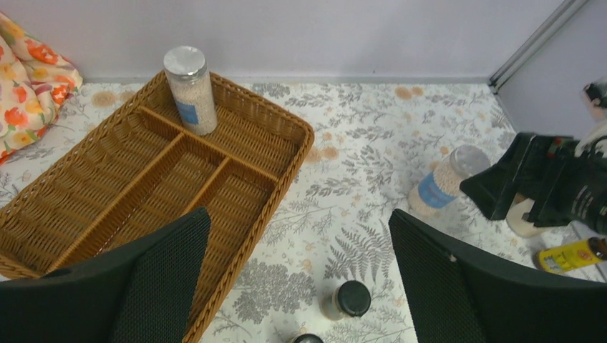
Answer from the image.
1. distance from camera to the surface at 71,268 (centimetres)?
7.7 centimetres.
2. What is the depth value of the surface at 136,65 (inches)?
About 22.9 inches from the camera.
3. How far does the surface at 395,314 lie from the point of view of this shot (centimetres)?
46.4 centimetres, roughly.
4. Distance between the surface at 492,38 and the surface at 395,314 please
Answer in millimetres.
637 millimetres or so.
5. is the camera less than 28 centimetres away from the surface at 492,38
No.
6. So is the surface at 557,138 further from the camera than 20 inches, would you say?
No.
